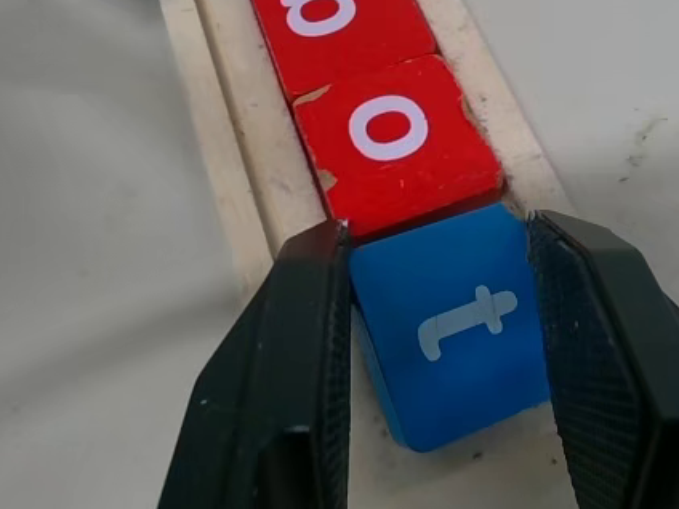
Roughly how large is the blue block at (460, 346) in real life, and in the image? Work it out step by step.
True size ≈ 3.1 cm
Edges: (424, 226), (485, 426)
Size in the image = √((485 - 424)² + (426 - 226)²) = 209 px
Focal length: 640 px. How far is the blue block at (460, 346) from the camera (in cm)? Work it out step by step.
Distance from the camera = focal length × true size / size in the image = 640 × 3.1 / 209 = 9.5 cm
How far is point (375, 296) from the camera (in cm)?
9.5
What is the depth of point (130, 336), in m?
0.110
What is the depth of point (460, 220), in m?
0.101
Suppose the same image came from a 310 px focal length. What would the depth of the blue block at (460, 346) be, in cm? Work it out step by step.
Distance from the camera = focal length × true size / size in the image = 310 × 3.1 / 209 = 4.6 cm
